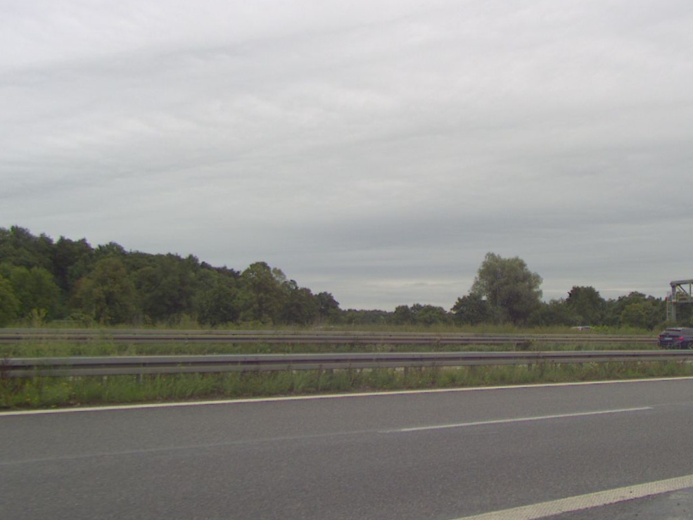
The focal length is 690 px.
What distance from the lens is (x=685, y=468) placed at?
667 centimetres

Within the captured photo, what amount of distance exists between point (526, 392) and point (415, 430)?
5221mm

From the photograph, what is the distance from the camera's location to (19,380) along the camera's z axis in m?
11.8

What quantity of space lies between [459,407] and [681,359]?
1279 centimetres

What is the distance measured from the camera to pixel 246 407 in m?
10.8

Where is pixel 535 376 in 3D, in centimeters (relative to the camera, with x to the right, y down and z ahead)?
(476, 281, 1695)

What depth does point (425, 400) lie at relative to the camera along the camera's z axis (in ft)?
39.0

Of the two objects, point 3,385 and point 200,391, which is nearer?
point 3,385

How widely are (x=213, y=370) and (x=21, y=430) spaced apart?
15.8ft

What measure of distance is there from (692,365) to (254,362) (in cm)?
1460

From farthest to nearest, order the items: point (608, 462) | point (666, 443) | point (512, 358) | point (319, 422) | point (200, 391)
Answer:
point (512, 358)
point (200, 391)
point (319, 422)
point (666, 443)
point (608, 462)

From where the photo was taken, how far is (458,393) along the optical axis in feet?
42.5

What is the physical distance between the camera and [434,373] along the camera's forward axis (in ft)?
51.6

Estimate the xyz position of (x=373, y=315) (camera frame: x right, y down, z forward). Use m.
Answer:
(1.39, 2.62, 33.70)

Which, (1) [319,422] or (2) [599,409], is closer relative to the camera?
(1) [319,422]

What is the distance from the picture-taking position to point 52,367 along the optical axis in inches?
465

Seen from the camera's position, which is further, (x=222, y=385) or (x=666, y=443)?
(x=222, y=385)

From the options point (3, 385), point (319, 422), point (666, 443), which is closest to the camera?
point (666, 443)

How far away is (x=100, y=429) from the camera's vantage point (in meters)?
8.70

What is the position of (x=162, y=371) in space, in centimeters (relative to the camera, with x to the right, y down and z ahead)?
(-328, 194, 1264)

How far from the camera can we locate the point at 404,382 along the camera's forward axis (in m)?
14.8

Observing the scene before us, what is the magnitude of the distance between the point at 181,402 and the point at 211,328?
2313 cm

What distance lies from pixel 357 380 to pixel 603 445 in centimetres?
714
